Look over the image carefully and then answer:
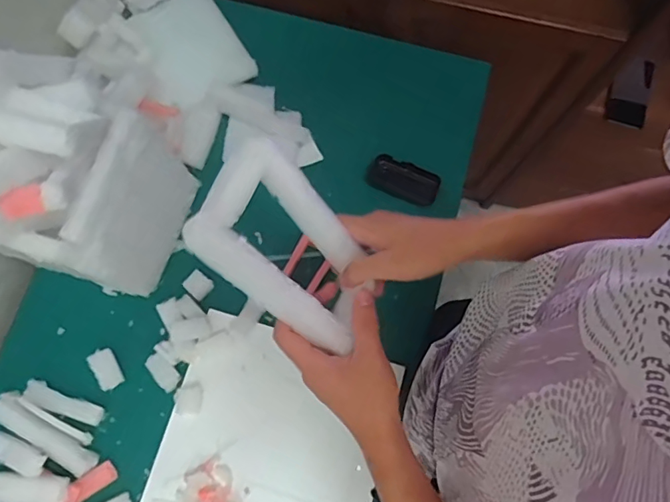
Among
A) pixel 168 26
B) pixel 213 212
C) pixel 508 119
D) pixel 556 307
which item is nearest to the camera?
pixel 556 307

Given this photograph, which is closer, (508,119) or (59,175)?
(59,175)

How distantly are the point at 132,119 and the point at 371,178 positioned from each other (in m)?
0.366

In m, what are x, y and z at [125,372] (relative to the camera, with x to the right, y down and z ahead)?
(-0.306, 0.179, 0.723)

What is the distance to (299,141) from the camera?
78.7cm

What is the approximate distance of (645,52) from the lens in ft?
3.403

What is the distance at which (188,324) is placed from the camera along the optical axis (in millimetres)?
710

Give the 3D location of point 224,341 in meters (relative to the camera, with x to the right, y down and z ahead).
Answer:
(-0.159, 0.131, 0.714)

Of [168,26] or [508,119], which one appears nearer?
[168,26]

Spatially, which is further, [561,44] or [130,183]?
[561,44]

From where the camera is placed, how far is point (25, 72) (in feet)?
1.713

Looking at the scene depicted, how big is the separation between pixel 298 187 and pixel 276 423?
16.38 inches

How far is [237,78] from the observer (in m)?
0.818

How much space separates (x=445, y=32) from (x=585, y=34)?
0.756 feet

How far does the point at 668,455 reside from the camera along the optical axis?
0.209 metres

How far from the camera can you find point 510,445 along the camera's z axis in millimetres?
333

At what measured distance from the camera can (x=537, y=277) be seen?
0.389 m

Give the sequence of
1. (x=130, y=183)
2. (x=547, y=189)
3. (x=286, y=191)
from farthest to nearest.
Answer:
(x=547, y=189)
(x=130, y=183)
(x=286, y=191)

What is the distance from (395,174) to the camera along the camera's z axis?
2.590 feet

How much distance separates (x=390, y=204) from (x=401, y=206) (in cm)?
1.8

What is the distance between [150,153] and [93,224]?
13.0 centimetres

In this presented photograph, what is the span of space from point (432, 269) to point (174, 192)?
1.463 feet

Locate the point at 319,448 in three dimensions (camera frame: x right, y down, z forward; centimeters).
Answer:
(-2.2, 27.9, 69.9)
